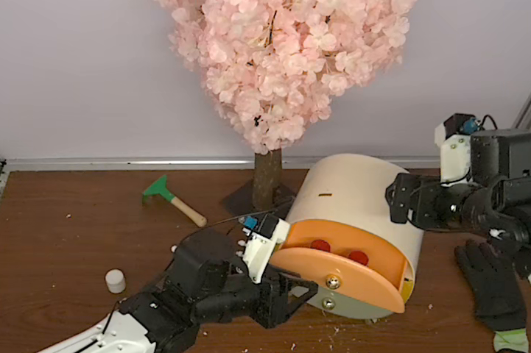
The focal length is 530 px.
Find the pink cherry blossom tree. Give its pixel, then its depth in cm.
(283, 1), 66.5 cm
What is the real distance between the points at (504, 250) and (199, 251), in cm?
31.6
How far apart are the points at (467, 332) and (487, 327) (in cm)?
3.8
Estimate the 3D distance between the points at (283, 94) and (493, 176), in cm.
29.9
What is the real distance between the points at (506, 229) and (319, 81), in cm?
30.6
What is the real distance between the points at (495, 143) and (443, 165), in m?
0.117
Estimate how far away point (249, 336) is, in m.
0.961
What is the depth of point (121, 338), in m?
0.565
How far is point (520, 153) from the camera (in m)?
0.542
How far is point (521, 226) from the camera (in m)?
0.510
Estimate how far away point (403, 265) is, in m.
0.806
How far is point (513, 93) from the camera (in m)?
1.113
